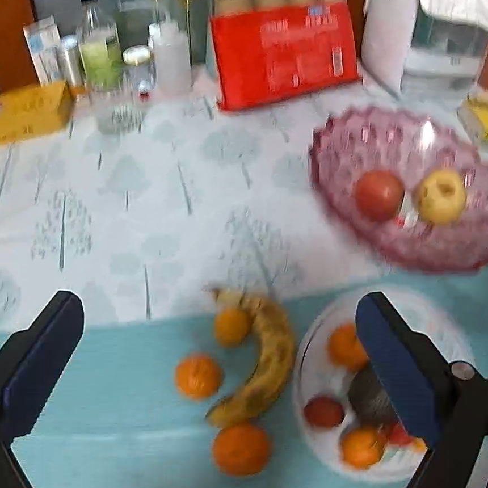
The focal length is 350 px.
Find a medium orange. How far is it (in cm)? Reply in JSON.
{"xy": [231, 323], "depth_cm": 30.2}
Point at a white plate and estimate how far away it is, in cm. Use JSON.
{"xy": [316, 376], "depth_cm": 28.7}
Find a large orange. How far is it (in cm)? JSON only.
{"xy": [364, 443], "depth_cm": 21.3}
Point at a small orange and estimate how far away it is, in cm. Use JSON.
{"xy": [240, 450], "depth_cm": 21.6}
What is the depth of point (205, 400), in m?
0.276
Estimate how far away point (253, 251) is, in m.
0.384
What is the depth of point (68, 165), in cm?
48.7
